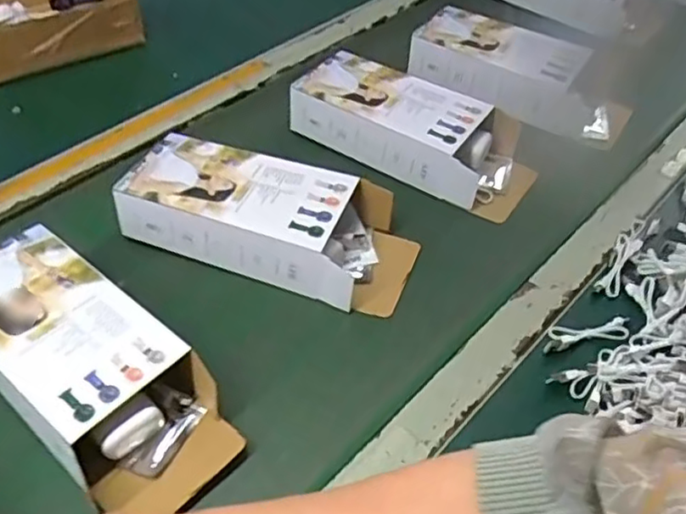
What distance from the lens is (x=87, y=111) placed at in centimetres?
81.3

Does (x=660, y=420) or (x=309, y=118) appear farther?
(x=309, y=118)

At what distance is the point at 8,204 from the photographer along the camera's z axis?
62.0cm

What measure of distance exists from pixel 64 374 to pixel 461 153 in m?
0.39

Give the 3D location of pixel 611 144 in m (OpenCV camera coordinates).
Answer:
(0.290, -0.121, 0.684)

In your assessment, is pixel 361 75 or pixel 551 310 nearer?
pixel 551 310

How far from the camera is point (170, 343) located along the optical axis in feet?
1.49

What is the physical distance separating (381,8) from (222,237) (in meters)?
0.49

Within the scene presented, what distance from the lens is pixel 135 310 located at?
1.559 feet

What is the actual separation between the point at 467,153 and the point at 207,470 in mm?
376

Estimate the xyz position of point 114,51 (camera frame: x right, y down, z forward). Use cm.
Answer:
(-27.5, -24.7, 81.6)

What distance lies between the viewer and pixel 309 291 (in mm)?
545

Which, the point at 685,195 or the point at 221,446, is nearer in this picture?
the point at 221,446

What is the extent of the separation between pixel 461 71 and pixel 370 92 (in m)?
0.13

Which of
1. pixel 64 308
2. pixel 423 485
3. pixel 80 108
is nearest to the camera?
pixel 423 485

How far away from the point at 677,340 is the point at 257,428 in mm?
319

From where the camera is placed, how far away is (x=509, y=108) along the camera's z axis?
2.385 ft

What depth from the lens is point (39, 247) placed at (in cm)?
51.8

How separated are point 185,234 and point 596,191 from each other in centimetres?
42.2

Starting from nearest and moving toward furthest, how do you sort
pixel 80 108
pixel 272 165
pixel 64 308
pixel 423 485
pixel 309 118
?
1. pixel 423 485
2. pixel 64 308
3. pixel 272 165
4. pixel 309 118
5. pixel 80 108

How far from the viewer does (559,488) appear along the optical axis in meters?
0.26

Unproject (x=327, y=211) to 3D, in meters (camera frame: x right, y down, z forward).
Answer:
(-0.013, -0.038, 0.551)

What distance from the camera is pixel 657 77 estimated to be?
2.940 feet
